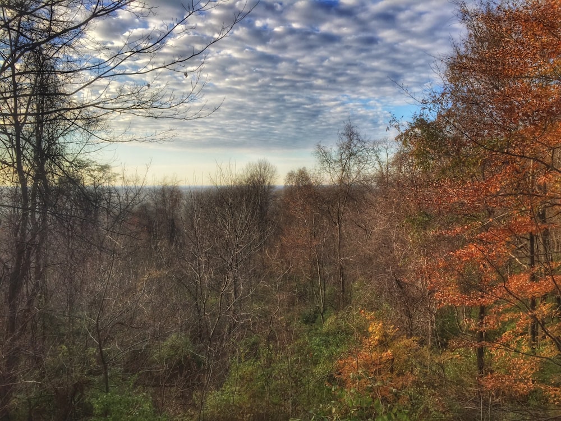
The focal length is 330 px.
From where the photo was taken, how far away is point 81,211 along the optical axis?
362cm

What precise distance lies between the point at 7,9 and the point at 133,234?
10.6ft

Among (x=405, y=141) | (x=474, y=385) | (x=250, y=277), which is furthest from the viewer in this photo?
(x=250, y=277)

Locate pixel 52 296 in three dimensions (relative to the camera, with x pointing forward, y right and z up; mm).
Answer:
(8609, -5980, -2258)

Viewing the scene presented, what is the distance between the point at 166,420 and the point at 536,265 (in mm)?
8909

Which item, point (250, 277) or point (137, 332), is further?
point (250, 277)

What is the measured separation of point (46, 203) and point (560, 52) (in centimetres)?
684

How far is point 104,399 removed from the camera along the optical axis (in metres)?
7.21

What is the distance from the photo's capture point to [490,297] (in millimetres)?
6359

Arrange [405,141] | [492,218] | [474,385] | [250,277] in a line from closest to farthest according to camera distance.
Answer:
[492,218] < [474,385] < [405,141] < [250,277]

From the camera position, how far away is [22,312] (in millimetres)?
6848

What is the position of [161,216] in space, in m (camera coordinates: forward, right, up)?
(33.03, -11.94, -0.59)

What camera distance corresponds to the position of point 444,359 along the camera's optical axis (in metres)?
8.56

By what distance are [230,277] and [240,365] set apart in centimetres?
365

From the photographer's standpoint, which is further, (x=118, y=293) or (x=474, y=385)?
(x=118, y=293)

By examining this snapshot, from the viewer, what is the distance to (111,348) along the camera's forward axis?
8.99 meters

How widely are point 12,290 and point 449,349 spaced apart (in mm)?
10468

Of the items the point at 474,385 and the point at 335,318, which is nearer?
the point at 474,385

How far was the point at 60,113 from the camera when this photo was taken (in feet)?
10.1

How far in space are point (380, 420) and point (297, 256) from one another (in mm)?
15788

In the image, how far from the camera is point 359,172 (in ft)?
66.6

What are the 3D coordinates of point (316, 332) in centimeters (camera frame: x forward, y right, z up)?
(1393, 154, -515)

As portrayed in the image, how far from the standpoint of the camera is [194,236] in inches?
323
